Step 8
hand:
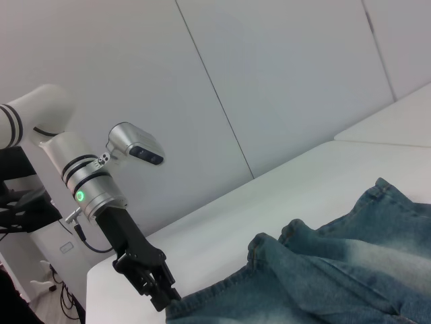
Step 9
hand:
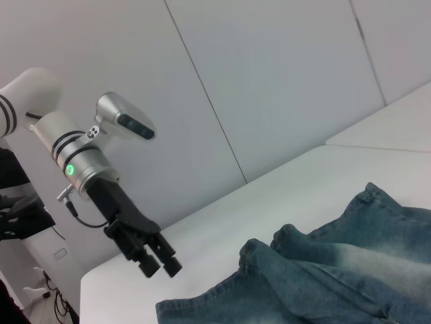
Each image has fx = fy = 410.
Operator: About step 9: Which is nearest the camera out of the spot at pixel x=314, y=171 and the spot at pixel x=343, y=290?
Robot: spot at pixel x=343, y=290
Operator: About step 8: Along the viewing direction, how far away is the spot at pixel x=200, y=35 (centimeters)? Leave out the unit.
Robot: 84.5
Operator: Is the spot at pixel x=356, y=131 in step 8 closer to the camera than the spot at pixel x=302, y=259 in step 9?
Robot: no
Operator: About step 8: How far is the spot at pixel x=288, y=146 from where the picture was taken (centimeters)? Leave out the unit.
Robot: 93.9
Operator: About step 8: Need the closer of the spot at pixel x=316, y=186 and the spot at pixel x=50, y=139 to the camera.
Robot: spot at pixel x=50, y=139
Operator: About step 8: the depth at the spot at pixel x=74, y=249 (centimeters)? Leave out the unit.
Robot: 154.6
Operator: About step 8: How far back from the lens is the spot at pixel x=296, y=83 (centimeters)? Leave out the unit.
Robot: 91.5
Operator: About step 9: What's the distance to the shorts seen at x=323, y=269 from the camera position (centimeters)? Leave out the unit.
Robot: 42.1
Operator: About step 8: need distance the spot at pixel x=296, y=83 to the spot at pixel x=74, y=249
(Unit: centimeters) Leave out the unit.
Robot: 107.9
